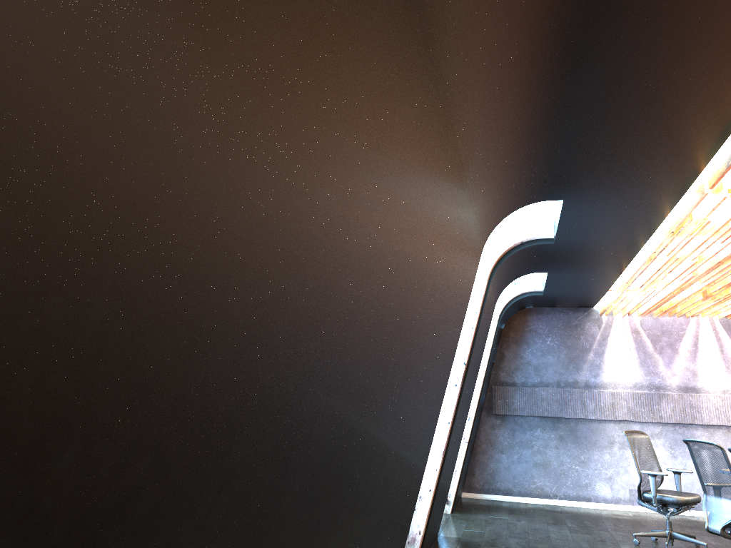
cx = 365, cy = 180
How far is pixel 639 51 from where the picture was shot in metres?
2.91

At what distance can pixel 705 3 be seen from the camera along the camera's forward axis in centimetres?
255

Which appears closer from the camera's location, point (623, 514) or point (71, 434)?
point (71, 434)

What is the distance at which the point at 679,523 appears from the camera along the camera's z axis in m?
8.68

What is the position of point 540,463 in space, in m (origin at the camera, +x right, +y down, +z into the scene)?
(2.81, 4.55, 10.04)

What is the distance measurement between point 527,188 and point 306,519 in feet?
10.5

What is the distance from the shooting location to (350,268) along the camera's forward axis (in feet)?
6.01

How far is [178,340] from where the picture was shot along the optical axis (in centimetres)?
103

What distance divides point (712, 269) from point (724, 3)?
5009 millimetres

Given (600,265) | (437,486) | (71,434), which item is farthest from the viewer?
(600,265)

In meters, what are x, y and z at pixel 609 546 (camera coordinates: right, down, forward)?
(2.75, 4.12, 7.03)

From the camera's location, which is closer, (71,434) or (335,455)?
(71,434)

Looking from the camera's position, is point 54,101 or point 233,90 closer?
point 54,101

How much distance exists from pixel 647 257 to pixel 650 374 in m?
4.83

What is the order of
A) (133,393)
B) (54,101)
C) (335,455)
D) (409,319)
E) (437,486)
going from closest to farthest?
(54,101)
(133,393)
(335,455)
(409,319)
(437,486)

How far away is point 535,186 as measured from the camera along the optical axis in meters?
4.67

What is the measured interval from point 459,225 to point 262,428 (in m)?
2.30

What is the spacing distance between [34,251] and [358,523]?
2.49 m

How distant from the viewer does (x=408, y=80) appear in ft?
6.48

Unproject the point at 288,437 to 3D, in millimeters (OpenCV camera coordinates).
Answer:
(-201, 674, 1641)

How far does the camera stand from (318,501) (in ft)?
6.70

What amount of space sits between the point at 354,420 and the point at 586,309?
929 centimetres

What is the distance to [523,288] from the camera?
939cm
